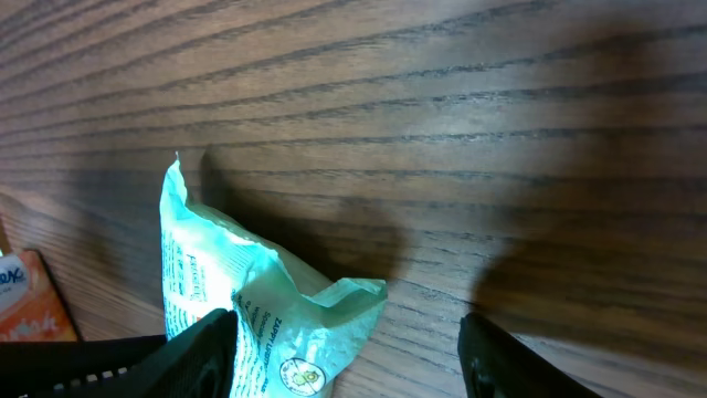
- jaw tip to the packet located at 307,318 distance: 13 mm.
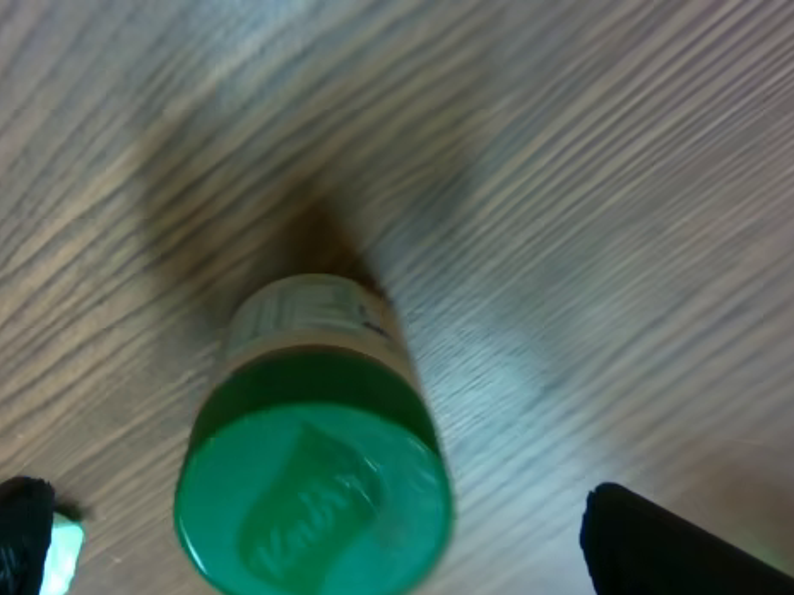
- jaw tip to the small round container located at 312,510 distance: 31 mm.
